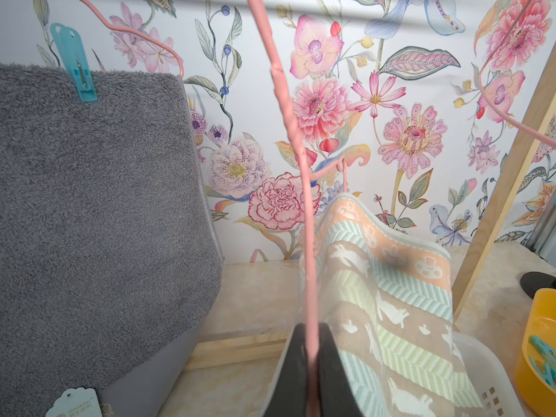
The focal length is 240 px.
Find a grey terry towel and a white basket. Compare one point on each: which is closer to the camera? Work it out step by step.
Grey terry towel: at (103, 260), depth ≈ 26.2 cm
White basket: at (485, 369), depth ≈ 30.0 cm
Depths: 26.2 < 30.0
Closer to the camera: grey terry towel
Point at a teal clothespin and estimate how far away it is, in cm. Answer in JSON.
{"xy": [65, 35], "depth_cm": 20.3}
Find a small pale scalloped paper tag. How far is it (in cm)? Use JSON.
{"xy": [77, 406], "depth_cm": 25.7}
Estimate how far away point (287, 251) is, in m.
0.574
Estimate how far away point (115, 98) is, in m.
0.240
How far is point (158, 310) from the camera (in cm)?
30.8
